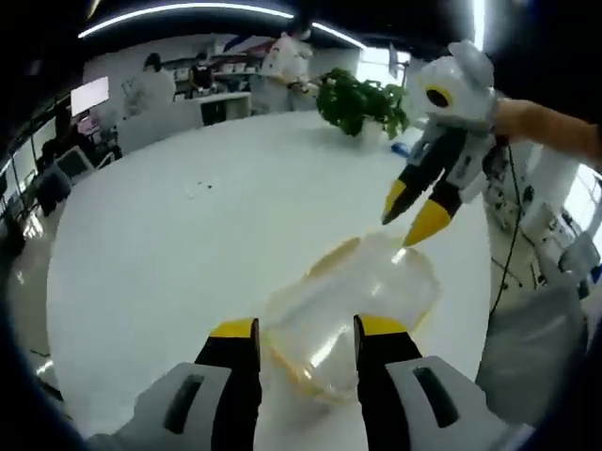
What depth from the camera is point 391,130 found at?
701 millimetres

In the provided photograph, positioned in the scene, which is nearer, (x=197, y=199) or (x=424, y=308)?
(x=424, y=308)

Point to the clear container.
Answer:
[329, 299]

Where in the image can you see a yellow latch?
(333, 255)

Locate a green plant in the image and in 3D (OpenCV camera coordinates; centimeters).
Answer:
(359,101), at (17.5, -41.1, 55.6)

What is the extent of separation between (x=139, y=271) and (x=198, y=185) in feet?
0.795

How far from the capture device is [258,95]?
1946mm

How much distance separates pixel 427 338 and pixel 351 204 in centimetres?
28.5

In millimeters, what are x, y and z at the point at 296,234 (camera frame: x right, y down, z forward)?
(-16, 14, 314)

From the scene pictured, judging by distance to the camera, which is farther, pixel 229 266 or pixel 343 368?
pixel 229 266

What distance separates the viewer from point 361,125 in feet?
2.067

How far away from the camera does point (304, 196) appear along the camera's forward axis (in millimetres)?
396

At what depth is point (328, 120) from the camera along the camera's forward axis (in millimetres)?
727

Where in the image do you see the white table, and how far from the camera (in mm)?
(187,243), 273 mm

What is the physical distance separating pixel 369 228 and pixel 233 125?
835 millimetres

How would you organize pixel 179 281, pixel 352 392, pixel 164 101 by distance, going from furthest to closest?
1. pixel 164 101
2. pixel 179 281
3. pixel 352 392

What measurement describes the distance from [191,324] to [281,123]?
929 mm

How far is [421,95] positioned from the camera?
0.137 m

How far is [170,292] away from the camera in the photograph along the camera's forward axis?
207 millimetres

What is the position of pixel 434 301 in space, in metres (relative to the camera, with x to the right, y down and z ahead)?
(0.185, 0.111, 0.233)

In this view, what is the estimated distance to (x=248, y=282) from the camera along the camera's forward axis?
240 mm
